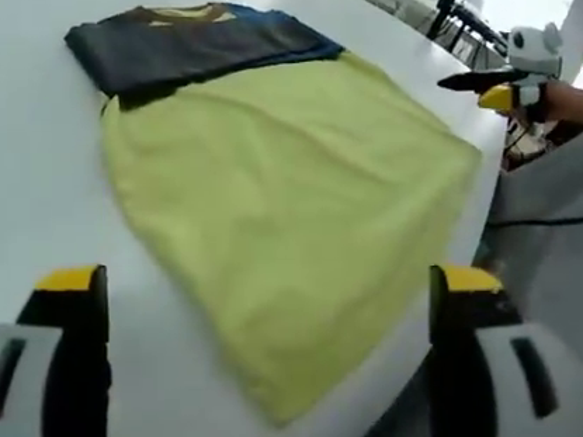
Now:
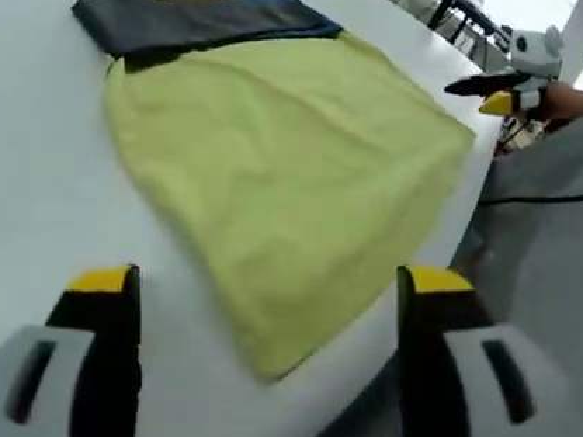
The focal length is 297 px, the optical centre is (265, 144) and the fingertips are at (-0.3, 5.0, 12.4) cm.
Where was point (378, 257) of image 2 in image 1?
[384, 296]
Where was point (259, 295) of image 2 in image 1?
[266, 346]
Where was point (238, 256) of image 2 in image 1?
[243, 308]
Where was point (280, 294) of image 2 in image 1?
[286, 342]
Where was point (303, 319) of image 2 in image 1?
[311, 367]
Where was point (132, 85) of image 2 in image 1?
[128, 124]
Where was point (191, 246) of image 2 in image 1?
[194, 298]
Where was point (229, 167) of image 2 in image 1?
[231, 213]
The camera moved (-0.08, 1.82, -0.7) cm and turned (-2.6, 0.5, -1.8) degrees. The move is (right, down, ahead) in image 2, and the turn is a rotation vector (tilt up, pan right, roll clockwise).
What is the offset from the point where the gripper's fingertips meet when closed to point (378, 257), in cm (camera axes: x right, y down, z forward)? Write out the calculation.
Match in image 1: (384, 296)
Lens distortion: too large to triangulate
Depth by eye ≈ 16.9 cm
Right of the camera ≈ 7.2 cm
Down from the camera ≈ 7.2 cm
Offset = (right, down, depth) - fingertips = (7.2, 7.2, 16.9) - (-0.3, 5.0, 12.4) = (7.5, 2.2, 4.5) cm
Would closing now pinch that exact spot? no
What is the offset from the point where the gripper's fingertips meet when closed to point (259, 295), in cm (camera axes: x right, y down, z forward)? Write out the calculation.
Match in image 1: (266, 346)
Lens distortion: too large to triangulate
Depth by eye ≈ 13.0 cm
Right of the camera ≈ -0.3 cm
Down from the camera ≈ 7.3 cm
Offset = (right, down, depth) - fingertips = (-0.3, 7.3, 13.0) - (-0.3, 5.0, 12.4) = (0.0, 2.3, 0.6) cm
Would closing now pinch that exact spot? no
